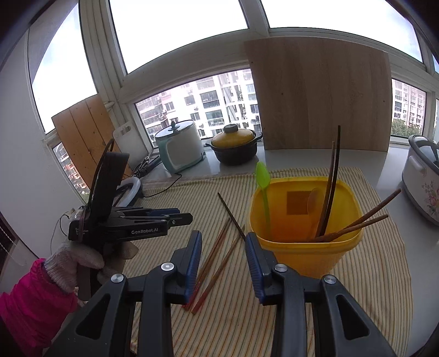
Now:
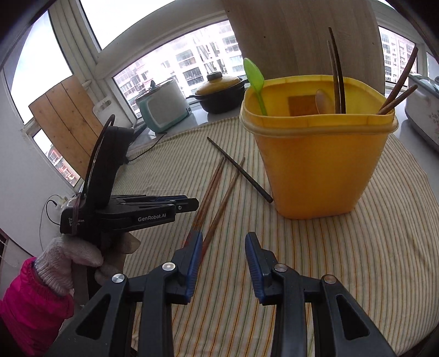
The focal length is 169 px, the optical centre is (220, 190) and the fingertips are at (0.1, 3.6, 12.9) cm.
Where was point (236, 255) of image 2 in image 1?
[229, 301]
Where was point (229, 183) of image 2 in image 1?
[231, 243]
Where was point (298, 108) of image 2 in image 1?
[294, 200]
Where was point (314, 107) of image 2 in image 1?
[306, 201]
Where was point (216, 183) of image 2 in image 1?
[221, 242]
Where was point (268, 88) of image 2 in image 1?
[272, 184]
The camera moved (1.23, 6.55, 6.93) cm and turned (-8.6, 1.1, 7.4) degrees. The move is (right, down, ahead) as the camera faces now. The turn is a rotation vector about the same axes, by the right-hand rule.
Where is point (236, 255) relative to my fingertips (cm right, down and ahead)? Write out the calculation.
In image 1: (229, 301)
Lens distortion: too large to triangulate
Estimated depth ~ 19.3 cm
Right of the camera ~ 1.9 cm
Down from the camera ~ 7.8 cm
From the fingertips = (right, down, depth) - fingertips = (1.9, 7.8, 19.3) - (0.1, 3.6, 12.9) = (1.8, 4.2, 6.4) cm
Between the fingers? no
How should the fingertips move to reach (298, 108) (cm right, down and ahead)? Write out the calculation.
In image 1: (294, 200)
Lens distortion: too large to triangulate
Estimated depth ~ 17.4 cm
Right of the camera ~ 9.6 cm
Down from the camera ~ -10.2 cm
From the fingertips = (right, down, depth) - fingertips = (9.6, -10.2, 17.4) - (0.1, 3.6, 12.9) = (9.5, -13.8, 4.5) cm
Between the fingers? no
